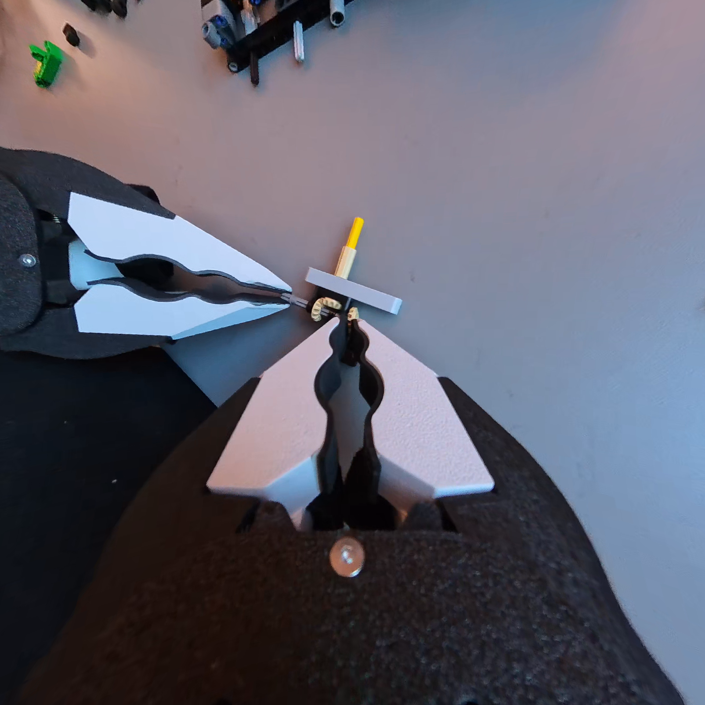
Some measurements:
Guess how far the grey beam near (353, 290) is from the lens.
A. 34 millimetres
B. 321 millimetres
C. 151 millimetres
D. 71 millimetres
C
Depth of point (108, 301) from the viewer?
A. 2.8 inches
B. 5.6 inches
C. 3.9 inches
B
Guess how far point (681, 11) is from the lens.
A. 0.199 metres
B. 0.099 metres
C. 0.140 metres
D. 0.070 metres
B
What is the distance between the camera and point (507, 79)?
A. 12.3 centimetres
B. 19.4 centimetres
A
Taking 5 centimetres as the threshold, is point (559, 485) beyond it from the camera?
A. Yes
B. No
A
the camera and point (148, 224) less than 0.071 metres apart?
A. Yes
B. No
B
